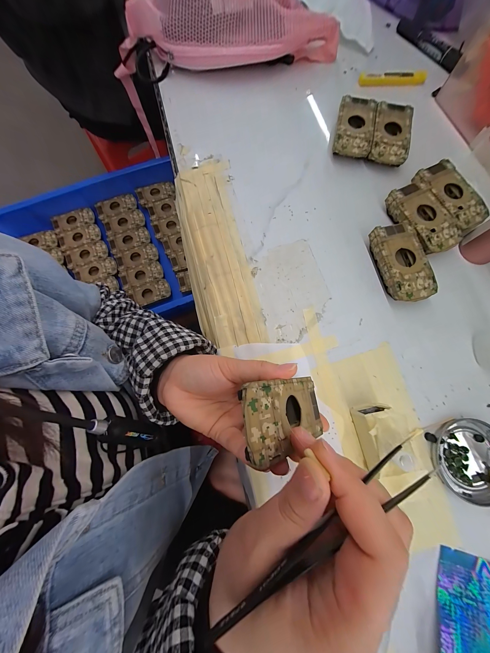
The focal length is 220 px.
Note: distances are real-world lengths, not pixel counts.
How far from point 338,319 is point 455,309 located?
138 millimetres

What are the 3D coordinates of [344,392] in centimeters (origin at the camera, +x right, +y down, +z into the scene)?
(11.3, 7.5, 24.7)

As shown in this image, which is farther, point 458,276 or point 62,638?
point 458,276

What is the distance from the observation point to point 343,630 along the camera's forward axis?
0.267 ft

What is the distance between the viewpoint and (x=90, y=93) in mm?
519

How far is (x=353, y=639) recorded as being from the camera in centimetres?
7.9

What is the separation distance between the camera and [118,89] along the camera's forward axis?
502 millimetres

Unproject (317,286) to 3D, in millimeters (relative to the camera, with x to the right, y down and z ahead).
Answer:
(92, -51, 279)

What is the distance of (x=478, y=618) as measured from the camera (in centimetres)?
19.8

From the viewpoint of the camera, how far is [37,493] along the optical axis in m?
0.138

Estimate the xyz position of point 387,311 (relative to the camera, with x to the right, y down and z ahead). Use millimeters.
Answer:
(175, -18, 268)

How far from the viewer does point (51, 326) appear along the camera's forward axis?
16.7 cm

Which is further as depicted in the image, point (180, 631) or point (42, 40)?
point (42, 40)

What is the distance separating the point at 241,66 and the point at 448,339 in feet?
1.647

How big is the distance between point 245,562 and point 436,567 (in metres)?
0.241

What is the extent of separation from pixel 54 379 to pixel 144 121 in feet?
2.226

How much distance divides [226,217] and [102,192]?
44.5cm

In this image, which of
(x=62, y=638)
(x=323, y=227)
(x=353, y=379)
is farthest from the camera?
(x=323, y=227)

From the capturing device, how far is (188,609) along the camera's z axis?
0.138 m

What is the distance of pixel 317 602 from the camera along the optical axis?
91 mm

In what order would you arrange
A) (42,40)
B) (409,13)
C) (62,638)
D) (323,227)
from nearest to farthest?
(62,638), (323,227), (409,13), (42,40)

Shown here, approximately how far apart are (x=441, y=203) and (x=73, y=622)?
1.652ft

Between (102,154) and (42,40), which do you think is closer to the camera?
(42,40)
